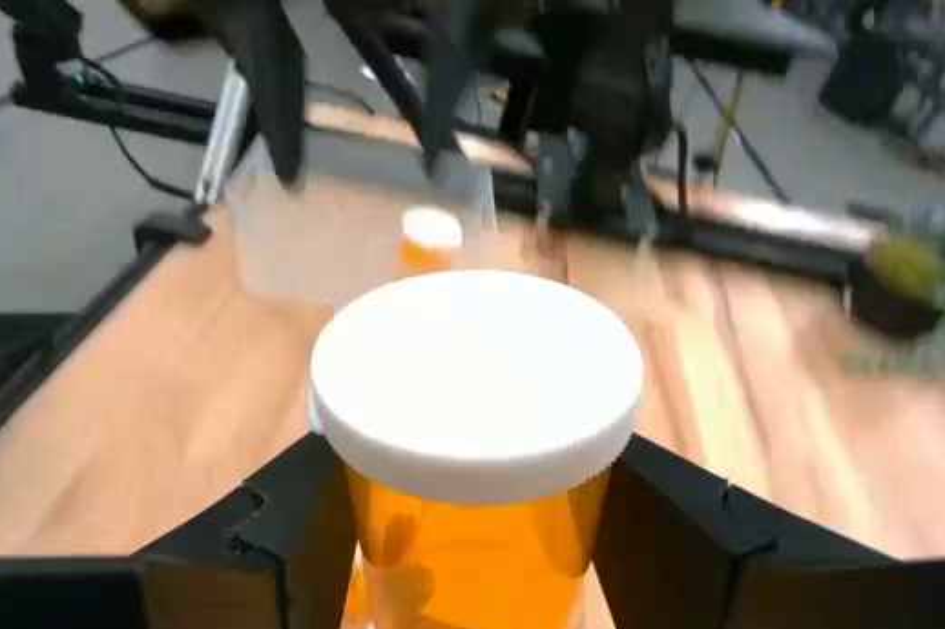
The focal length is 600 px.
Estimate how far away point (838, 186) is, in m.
2.98
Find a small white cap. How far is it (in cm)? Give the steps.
Position in the image: (431, 226)
Opposite edges: (402, 227), (460, 227)
Size in the image = 460 - 402 = 58 px
Physical size ≈ 4.4 cm
Distance = focal length * physical size / size in the image = 600 * 4.4 / 58 = 45.5 cm
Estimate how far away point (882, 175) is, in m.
3.19
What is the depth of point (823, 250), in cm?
61.6
